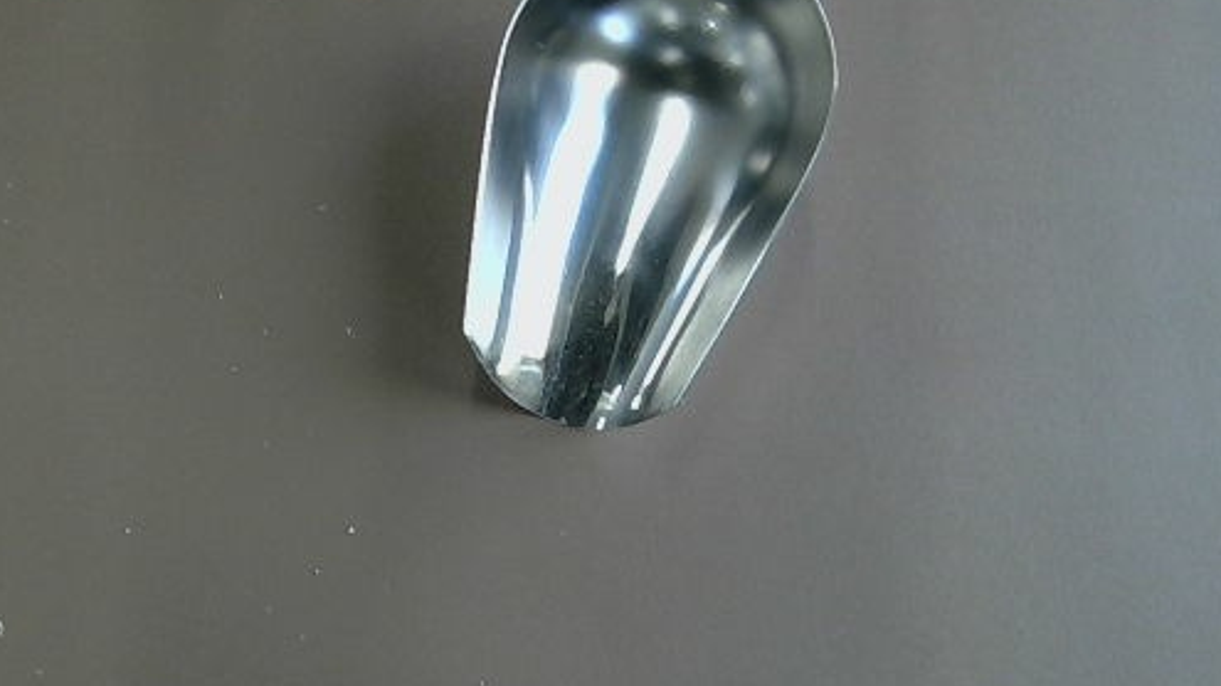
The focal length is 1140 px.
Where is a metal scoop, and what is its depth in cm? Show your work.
Position in the image: (662, 92)
Edge pixels: (494, 91), (808, 169)
Size in pixels = √((808 − 494)² + (169 − 91)²) = 324 px
Actual size ≈ 9.4 cm
Distance = focal length × actual size ÷ size in pixels = 1140 × 9.4 ÷ 324 = 33.1 cm
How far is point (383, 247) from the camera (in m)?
0.37
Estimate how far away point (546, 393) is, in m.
0.35
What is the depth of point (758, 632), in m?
0.34
